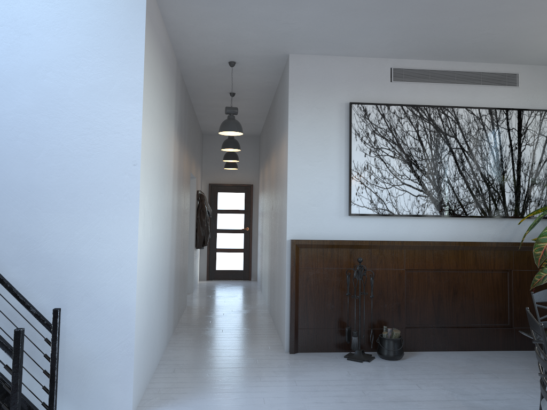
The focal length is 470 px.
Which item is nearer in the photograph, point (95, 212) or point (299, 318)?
point (95, 212)

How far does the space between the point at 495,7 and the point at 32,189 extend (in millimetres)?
4053

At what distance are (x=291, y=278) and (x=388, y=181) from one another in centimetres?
153

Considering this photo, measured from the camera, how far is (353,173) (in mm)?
5297

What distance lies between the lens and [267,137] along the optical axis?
8.35m

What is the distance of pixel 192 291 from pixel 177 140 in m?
4.02

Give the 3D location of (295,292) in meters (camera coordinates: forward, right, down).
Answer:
(5.11, 0.23, 1.15)

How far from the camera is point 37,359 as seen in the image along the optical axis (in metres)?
3.39

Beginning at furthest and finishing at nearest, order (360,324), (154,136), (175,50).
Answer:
(175,50) > (360,324) > (154,136)

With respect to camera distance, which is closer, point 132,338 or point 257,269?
point 132,338

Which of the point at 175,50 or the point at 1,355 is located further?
the point at 175,50

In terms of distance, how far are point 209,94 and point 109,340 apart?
4560mm

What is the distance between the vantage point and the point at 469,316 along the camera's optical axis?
536 centimetres

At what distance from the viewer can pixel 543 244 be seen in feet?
14.8

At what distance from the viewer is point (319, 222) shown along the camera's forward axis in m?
5.26

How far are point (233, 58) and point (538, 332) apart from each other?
4.22 metres

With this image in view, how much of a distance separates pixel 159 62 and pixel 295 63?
65.8 inches

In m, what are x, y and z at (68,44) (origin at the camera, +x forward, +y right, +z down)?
(3.55, -1.54, -1.06)

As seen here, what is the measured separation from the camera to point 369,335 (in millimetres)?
5201

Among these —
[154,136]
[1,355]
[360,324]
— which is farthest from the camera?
[360,324]

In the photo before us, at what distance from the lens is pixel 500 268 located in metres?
5.38

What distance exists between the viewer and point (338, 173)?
209 inches

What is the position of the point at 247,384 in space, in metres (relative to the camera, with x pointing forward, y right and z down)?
(4.13, -0.23, 1.74)
